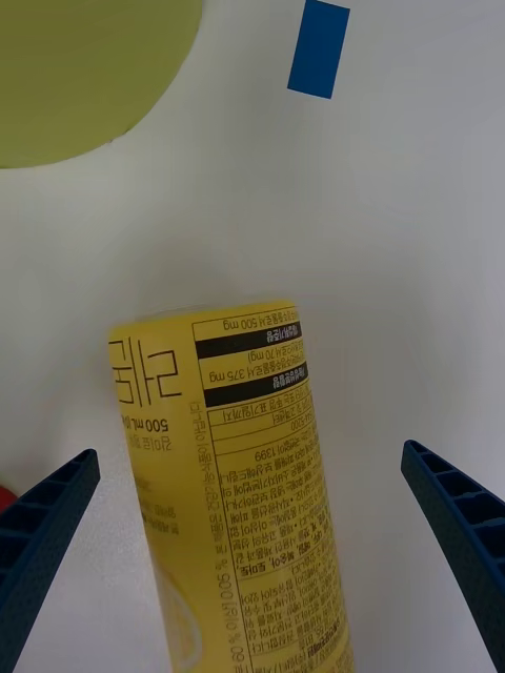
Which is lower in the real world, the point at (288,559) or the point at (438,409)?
The point at (438,409)
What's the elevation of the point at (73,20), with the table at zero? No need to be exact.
7 cm
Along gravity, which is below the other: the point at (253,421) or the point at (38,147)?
The point at (38,147)
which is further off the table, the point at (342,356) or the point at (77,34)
The point at (77,34)
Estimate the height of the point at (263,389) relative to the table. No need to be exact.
6 cm
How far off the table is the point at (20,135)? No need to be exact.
3 cm
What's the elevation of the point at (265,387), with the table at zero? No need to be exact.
6 cm
